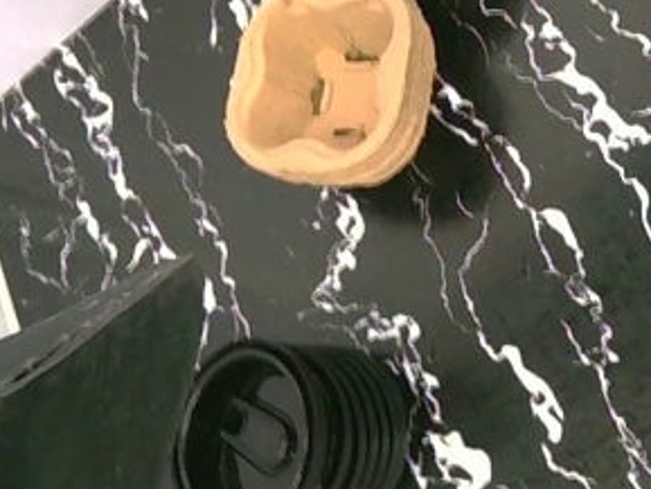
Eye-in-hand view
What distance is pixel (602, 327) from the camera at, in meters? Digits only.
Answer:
0.421
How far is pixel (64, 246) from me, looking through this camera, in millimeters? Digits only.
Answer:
627
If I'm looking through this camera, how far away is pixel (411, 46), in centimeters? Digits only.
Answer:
43.1
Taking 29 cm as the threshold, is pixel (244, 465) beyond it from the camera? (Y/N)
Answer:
Y
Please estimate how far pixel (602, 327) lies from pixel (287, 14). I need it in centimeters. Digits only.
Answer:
23.7
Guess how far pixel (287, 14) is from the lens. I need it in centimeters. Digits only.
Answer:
48.2
